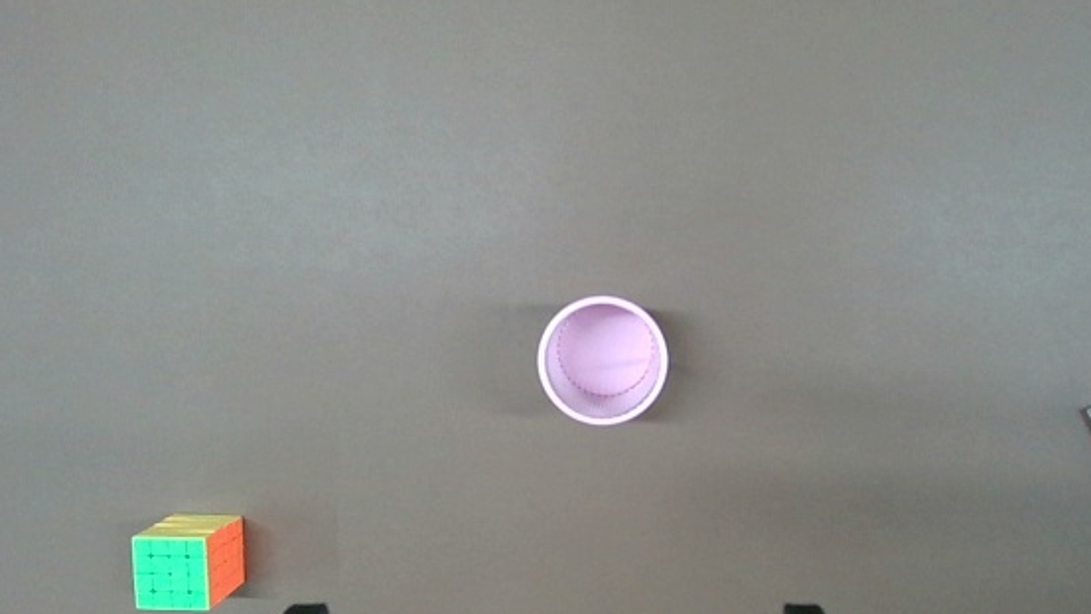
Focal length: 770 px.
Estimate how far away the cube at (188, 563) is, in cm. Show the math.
Physical span ≈ 7.9 cm
Endpoints: (188, 514), (188, 609)
Span in the image = 609 − 514 = 95 px
Distance from the camera = focal length × physical span / span in the image = 770 × 7.9 / 95 = 64.0 cm
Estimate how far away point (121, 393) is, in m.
0.642
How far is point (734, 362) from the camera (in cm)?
62.8
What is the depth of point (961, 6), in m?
0.592
